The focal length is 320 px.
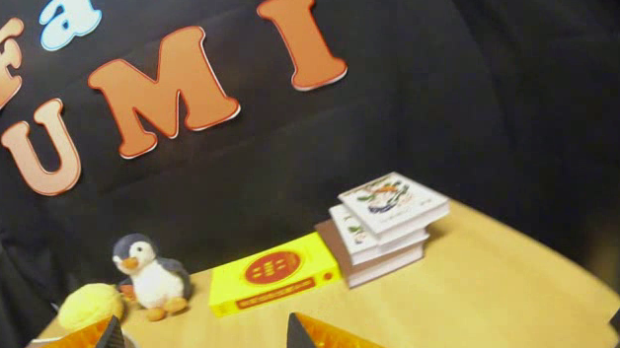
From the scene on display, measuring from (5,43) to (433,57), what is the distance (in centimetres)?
143.4

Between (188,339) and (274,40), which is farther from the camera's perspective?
(274,40)

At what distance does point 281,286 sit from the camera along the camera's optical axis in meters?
0.576

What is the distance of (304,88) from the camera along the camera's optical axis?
853 mm

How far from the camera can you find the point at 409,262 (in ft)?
1.899

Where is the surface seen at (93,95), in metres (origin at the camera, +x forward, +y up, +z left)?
(0.768, 0.283, 0.612)

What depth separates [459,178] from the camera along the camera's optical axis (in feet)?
3.163

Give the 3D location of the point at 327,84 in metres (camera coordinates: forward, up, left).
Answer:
(0.860, 0.277, -0.059)

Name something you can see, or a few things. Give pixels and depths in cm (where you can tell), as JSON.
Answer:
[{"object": "yellow flat box", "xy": [272, 273], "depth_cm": 62.3}, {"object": "penguin plush toy", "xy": [150, 276], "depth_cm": 60.0}, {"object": "wooden worktop", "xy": [479, 304]}]

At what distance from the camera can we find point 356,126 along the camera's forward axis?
0.893m

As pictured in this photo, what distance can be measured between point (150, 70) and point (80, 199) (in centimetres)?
52.0

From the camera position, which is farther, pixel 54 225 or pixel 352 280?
pixel 54 225

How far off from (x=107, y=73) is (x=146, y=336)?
81.6 centimetres

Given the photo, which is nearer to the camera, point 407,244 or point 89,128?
point 407,244

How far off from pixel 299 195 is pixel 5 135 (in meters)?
1.029

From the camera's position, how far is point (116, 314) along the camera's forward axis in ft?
1.889

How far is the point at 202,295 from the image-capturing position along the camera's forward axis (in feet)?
2.150

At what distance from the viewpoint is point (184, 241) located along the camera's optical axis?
2.919 ft
